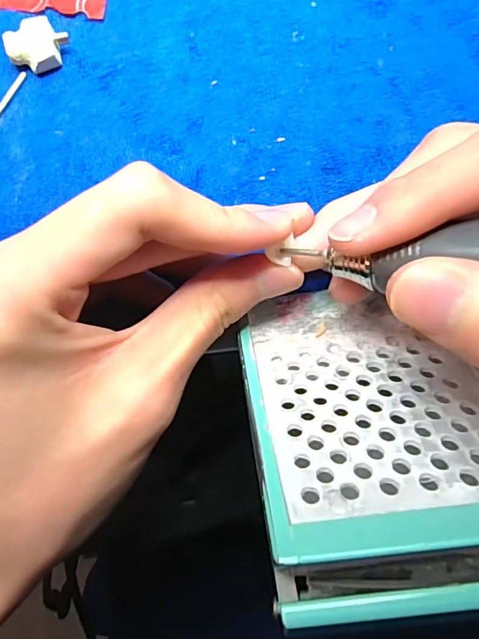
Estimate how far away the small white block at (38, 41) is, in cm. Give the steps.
Endpoints: (1, 40), (68, 40)
True span: about 2.6 cm
Span in the image = 68 - 1 = 67 px
Focal length: about 460 px
Depth = focal length * true span / span in the image = 460 * 2.6 / 67 = 17.9 cm
